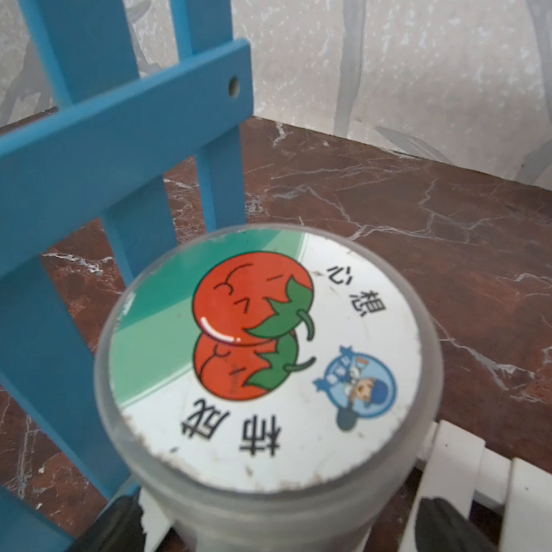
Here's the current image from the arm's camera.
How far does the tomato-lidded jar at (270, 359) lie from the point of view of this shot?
Somewhere near 8.5 cm.
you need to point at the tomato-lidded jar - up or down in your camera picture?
Camera frame says up.
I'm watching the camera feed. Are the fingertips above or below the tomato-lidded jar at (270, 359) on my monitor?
The fingertips appear below the tomato-lidded jar at (270, 359) in the frame.
